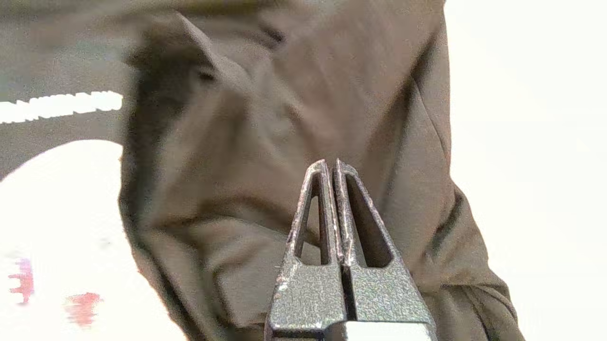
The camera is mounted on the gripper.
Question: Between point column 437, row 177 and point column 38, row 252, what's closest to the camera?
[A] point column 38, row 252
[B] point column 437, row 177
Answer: [B] point column 437, row 177

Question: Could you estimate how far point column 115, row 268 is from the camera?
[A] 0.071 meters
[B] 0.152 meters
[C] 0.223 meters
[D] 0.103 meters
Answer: [B] 0.152 meters

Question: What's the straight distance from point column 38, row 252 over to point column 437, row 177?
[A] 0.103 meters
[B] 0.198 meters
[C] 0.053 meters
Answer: [B] 0.198 meters

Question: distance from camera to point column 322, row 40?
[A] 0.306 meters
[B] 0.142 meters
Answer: [B] 0.142 meters

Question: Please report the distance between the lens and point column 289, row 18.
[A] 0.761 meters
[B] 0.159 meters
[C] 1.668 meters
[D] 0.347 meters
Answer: [B] 0.159 meters

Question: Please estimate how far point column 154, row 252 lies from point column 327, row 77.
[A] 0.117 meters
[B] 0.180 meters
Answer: [A] 0.117 meters

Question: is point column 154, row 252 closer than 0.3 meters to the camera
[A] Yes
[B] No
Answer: [A] Yes

